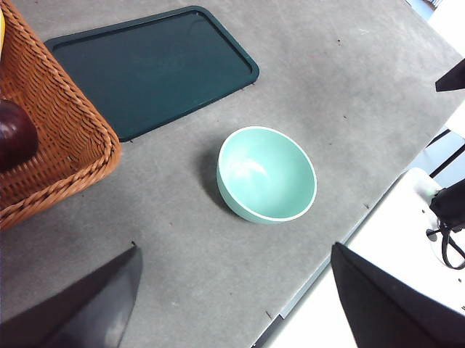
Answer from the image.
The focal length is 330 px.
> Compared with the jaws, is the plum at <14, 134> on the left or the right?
left
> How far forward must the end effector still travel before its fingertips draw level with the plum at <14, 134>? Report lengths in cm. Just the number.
17.1
